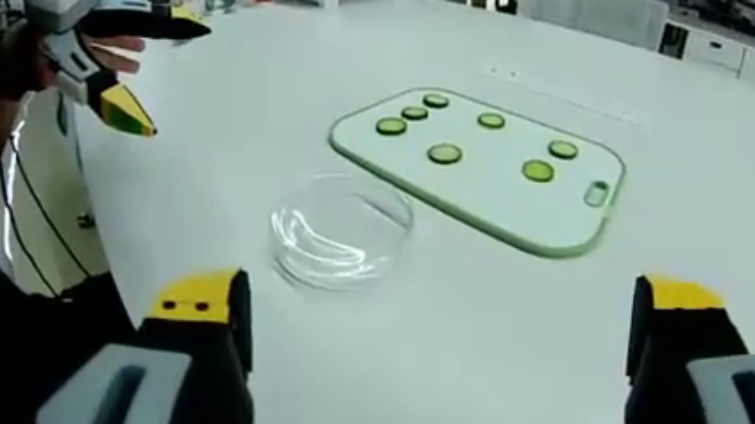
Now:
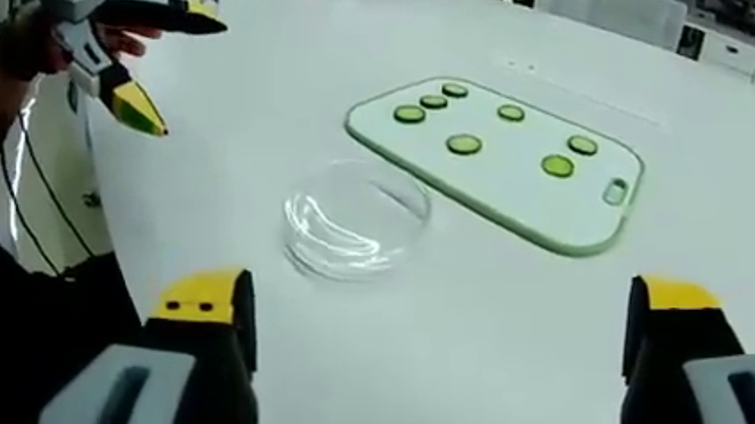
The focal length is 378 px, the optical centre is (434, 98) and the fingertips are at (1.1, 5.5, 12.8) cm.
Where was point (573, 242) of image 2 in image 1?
[553, 244]
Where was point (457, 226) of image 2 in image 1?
[439, 233]
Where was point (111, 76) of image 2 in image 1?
[98, 81]
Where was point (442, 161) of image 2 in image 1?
[424, 171]
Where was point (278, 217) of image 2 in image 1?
[265, 231]
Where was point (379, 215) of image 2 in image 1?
[364, 226]
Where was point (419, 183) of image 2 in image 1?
[401, 193]
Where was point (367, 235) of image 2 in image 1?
[353, 245]
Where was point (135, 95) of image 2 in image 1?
[122, 98]
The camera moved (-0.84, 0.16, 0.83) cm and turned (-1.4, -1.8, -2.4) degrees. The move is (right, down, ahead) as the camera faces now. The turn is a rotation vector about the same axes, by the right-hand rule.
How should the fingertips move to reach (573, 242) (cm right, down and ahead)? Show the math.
In image 1: (553, 244)
Lens distortion: too large to triangulate
Depth by eye ≈ 25.3 cm
Right of the camera ≈ 10.3 cm
Down from the camera ≈ 10.7 cm
Offset = (right, down, depth) - fingertips = (10.3, 10.7, 25.3) - (1.1, 5.5, 12.8) = (9.2, 5.2, 12.5) cm
Is that point where the fingertips would close? no
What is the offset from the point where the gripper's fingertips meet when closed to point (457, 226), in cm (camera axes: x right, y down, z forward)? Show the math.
In image 1: (439, 233)
Lens distortion: small
Without the rotation = (439, 233) rotated by (1.4, 1.8, 2.4) degrees = (445, 223)
Shift in x = 445 - 457 = -12 px
Pixels from centre = 445 - 434 = 11 px
Depth = (focal length × move right - pixels from centre × move ahead) / shift = (378 × (-0.84) - 11 × 0.83) / (-12) = (-317.52 - 9.13) / (-12) = -326.65 / (-12) = 27.2 cm
Right of the camera ≈ 1.7 cm
Down from the camera ≈ 9.6 cm
Offset = (right, down, depth) - fingertips = (1.7, 9.6, 27.2) - (1.1, 5.5, 12.8) = (0.6, 4.1, 14.4) cm
Is that point where the fingertips would close? no
